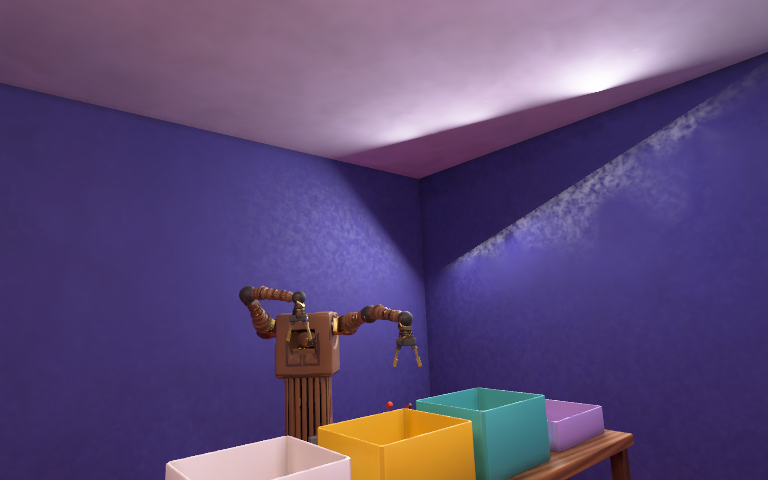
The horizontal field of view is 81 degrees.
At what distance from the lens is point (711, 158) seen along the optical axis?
8.926 ft

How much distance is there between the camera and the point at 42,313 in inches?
98.95

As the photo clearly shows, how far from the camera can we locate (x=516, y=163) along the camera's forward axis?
3.772 m

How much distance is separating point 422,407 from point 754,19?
98.19 inches

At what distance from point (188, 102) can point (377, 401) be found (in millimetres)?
2756

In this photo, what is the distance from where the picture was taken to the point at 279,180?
3.610m

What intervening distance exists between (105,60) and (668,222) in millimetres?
3416

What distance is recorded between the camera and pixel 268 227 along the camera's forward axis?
3484 millimetres

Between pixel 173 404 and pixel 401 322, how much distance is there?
69.17 inches

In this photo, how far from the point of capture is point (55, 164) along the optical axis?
2660mm

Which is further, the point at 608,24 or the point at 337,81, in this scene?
the point at 337,81

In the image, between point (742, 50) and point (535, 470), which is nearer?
point (535, 470)

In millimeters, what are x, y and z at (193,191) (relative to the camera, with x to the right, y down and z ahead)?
(-1331, -339, 3156)

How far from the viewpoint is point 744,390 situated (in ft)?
8.255

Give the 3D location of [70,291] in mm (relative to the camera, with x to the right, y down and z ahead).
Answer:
(-1813, 298, 2612)

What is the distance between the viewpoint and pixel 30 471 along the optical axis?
93.68 inches

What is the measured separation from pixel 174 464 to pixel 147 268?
2003 mm

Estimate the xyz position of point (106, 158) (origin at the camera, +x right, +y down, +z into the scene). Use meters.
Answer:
(-1.743, -0.512, 2.837)

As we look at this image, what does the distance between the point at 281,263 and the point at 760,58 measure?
3.320 meters

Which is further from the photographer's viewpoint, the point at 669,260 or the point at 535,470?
the point at 669,260

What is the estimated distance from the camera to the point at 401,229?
14.426 ft

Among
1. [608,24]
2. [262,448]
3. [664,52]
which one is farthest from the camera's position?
[664,52]

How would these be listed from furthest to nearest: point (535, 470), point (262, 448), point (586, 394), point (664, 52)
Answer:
1. point (586, 394)
2. point (664, 52)
3. point (535, 470)
4. point (262, 448)
